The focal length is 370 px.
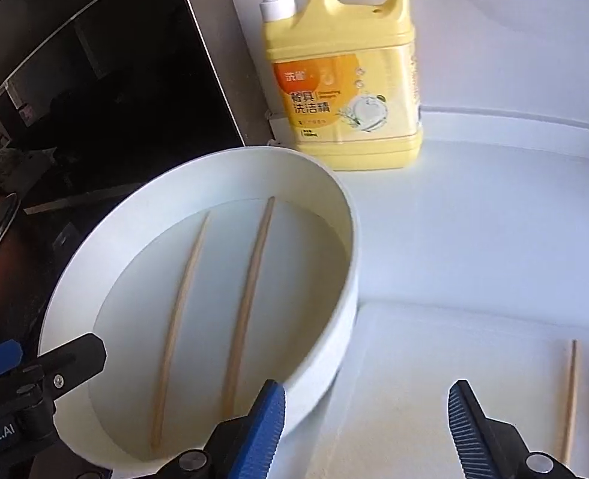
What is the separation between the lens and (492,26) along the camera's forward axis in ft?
0.97

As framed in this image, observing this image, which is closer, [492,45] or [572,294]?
[572,294]

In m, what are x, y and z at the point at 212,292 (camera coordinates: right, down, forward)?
(-0.070, 0.042, 0.303)

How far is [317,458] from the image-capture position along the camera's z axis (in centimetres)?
19.7

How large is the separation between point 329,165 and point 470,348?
0.25 metres

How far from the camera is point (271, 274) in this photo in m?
0.30

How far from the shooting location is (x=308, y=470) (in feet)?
0.63

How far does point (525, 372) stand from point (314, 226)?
204 millimetres

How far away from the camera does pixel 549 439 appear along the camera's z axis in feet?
0.51

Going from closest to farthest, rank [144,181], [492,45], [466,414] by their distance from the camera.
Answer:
[466,414] < [492,45] < [144,181]

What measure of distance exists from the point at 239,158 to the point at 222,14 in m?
0.18

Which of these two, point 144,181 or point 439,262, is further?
point 144,181

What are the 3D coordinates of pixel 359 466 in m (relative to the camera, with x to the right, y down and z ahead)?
(0.034, 0.132, 0.185)

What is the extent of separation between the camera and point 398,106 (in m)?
0.33

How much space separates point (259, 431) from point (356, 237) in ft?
0.49

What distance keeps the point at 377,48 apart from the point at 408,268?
0.19 metres

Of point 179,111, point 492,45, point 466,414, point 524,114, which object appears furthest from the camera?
point 179,111

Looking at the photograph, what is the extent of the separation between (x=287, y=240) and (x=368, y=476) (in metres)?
0.20

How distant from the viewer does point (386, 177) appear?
377mm

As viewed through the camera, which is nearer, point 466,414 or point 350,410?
point 466,414

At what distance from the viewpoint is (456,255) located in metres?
0.28

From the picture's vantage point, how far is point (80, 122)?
47.8cm

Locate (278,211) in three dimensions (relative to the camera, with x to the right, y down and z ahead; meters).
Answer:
(-0.015, -0.026, 0.347)
